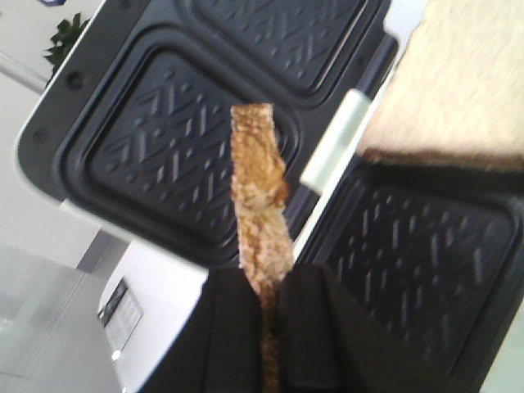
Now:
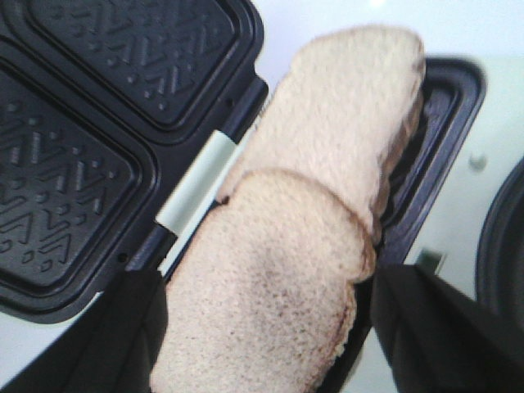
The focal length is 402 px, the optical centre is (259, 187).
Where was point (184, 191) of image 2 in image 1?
[325, 150]
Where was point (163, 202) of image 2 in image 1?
[306, 162]
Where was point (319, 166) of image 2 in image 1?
[468, 101]
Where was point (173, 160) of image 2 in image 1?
[313, 123]
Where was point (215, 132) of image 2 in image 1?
[350, 91]
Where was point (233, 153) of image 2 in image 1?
[369, 108]
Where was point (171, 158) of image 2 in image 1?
[311, 120]
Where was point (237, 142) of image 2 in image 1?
[372, 98]
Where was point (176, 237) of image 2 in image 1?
[319, 195]
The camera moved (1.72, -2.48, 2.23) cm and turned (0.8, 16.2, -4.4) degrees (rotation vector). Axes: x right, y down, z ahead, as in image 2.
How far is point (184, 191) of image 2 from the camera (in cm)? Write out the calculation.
Match in image 1: (325, 150)
Lens distortion: small
With the camera's turn undone = (325, 150) rotated by (-0.8, -16.2, 4.4) degrees = (213, 157)
Parallax in y = 157 - 191 = -34 px
Pixels from centre = 157 - 187 = -30 px
Depth = (focal length · move down - pixels from centre · move ahead) / parallax = (402 · (-2.48) - (-30) · 2.23) / (-34) = (-996.96 - (-66.9)) / (-34) = -930.06 / (-34) = 27.4 cm
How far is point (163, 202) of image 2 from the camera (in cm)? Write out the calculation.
Match in image 1: (306, 162)
Lens distortion: small
With the camera's turn undone = (306, 162) rotated by (-0.8, -16.2, 4.4) degrees = (193, 167)
Parallax in y = 167 - 202 = -35 px
Pixels from centre = 167 - 187 = -20 px
Depth = (focal length · move down - pixels from centre · move ahead) / parallax = (402 · (-2.48) - (-20) · 2.23) / (-35) = (-996.96 - (-44.6)) / (-35) = -952.36 / (-35) = 27.2 cm
